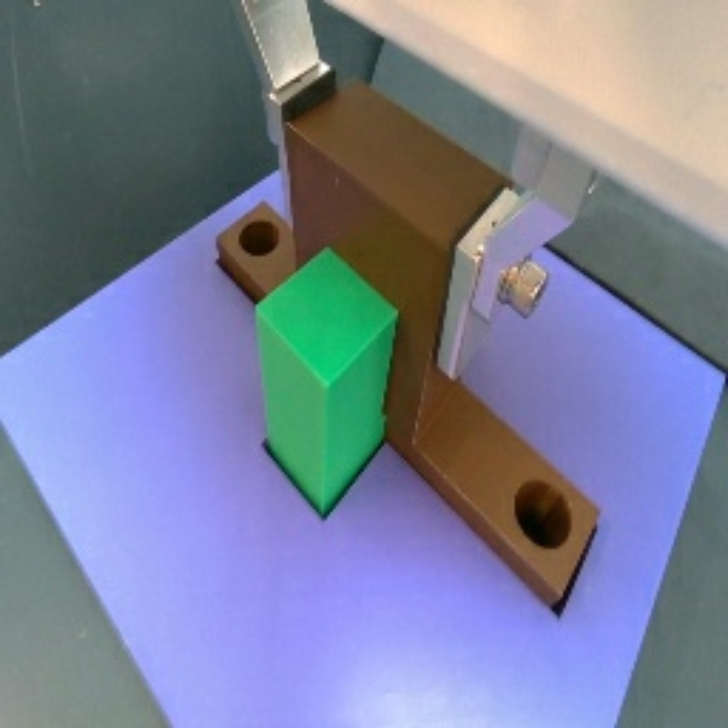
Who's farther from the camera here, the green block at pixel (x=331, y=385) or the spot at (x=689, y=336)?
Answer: the spot at (x=689, y=336)
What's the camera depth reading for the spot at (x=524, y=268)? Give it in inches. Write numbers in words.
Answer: four inches
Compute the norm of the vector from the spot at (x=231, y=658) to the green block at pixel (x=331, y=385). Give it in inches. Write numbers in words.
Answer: three inches
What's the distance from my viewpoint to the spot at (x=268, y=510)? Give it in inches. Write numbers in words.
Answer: six inches
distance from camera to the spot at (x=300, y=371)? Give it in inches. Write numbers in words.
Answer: five inches
